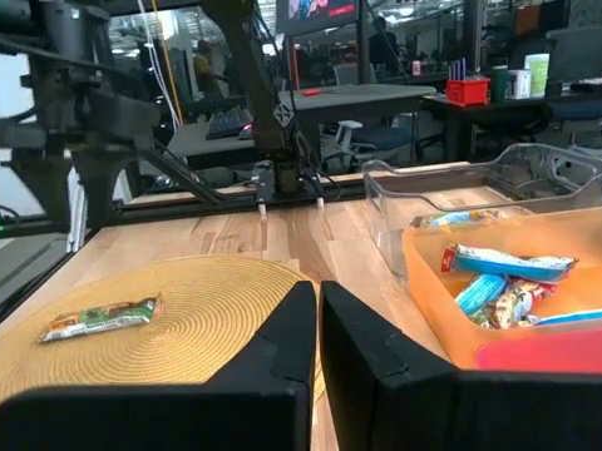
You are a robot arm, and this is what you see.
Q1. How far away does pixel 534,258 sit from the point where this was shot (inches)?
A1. 17.1 in

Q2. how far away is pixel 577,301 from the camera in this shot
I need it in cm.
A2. 40.9 cm

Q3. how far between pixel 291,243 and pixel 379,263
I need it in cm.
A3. 14.4 cm

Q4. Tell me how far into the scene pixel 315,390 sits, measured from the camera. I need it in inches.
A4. 12.8 in

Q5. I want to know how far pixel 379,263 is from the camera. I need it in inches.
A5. 20.6 in

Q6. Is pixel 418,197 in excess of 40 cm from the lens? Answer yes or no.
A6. yes

